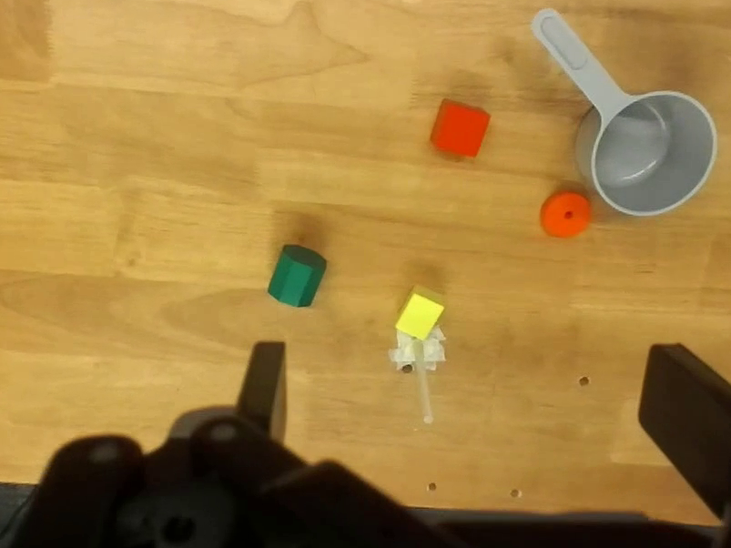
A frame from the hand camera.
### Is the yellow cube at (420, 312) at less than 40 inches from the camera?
Yes

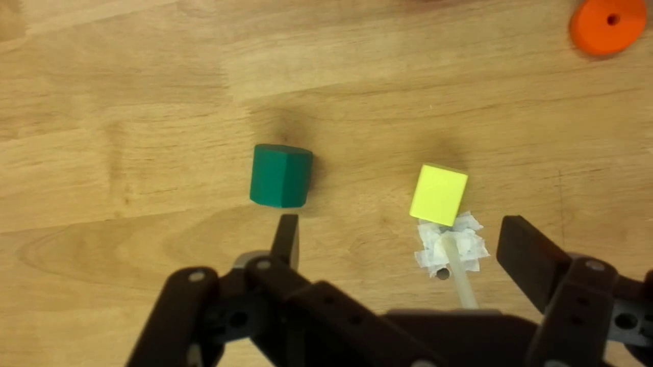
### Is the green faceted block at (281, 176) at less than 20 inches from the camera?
Yes

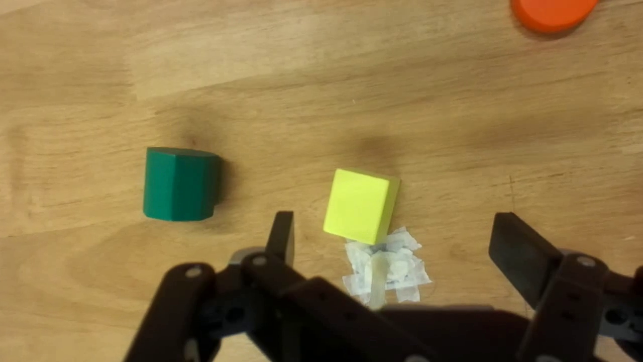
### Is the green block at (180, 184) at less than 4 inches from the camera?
No

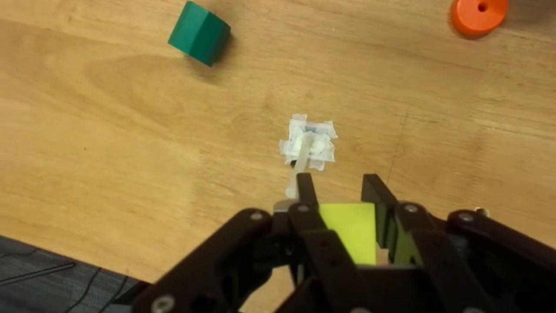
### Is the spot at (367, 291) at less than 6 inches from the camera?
Yes

